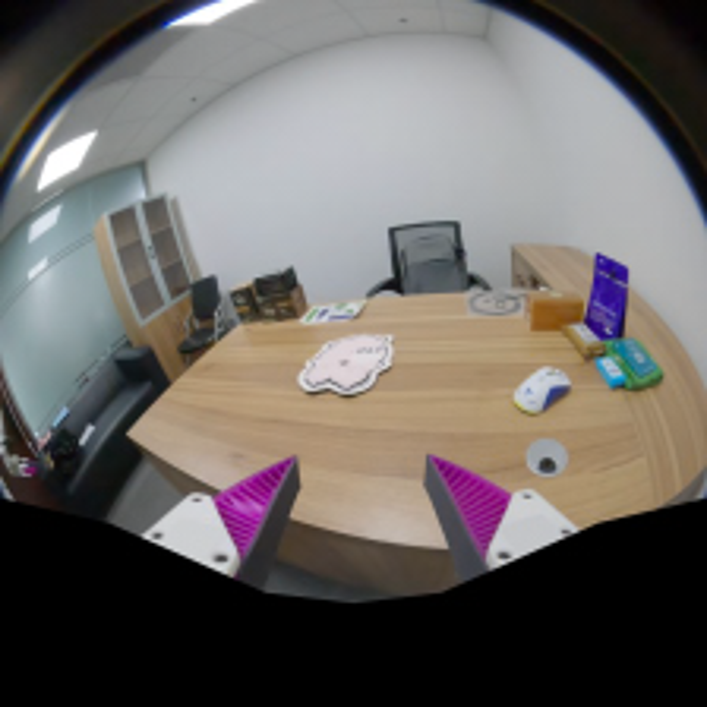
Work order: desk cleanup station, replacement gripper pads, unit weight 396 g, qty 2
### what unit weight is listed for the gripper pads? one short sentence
The listed unit weight is 396 g.

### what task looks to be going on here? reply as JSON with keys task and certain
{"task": "possibly moving the computer mouse onto the flower-shaped mat", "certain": false}

### Could you estimate how far the point at (415, 301) is from the camera?
83.0 centimeters

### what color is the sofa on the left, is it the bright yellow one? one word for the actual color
Black

### The flowery white mouse mat seen at (342, 367) or the wooden table seen at (380, 427), which one's closer?
the wooden table

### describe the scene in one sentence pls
A two-jaw gripper faces a wooden office desk holding a computer mouse, a pale flower-shaped mat and some small packages, with office chairs, a cabinet and a sofa around the room.

